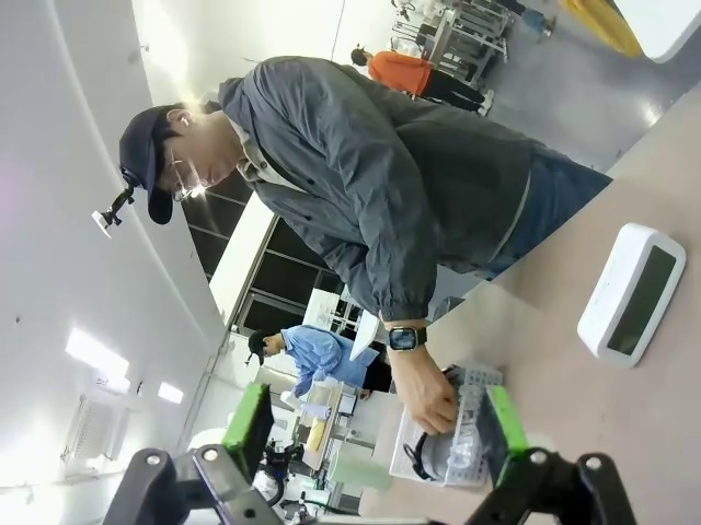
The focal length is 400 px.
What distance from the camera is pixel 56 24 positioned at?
1.137 m

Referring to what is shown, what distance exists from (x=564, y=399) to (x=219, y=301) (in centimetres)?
476.0

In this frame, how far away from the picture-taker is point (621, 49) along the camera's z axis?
53.81 inches

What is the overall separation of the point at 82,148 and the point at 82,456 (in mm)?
2074

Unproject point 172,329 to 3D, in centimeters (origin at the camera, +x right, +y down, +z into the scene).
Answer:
(-168.0, 56.1, 344.3)

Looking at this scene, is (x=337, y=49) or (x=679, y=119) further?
(x=337, y=49)

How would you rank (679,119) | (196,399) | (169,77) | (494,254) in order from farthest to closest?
(196,399), (169,77), (494,254), (679,119)

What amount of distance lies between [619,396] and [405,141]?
1.722 ft

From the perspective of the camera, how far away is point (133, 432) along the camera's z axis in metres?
2.955

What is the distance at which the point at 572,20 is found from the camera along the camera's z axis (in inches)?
87.38

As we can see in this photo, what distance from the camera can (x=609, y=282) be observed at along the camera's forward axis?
0.326 metres

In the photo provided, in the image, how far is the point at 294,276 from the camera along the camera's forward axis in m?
5.479

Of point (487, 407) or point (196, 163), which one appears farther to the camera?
point (196, 163)

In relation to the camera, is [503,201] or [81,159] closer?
[503,201]

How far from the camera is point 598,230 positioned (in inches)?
18.30

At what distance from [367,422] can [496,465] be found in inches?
129.76

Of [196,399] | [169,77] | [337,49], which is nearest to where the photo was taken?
[169,77]

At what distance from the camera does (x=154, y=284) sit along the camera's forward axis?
2.878m

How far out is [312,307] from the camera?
445.4 cm

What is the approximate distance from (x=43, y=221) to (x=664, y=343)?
2.166m

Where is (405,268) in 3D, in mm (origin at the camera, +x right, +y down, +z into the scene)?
(77, -2, 556)

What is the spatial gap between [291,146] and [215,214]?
4.728 meters

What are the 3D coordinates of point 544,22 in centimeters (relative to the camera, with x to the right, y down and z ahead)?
(159.7, -204.5, 253.5)
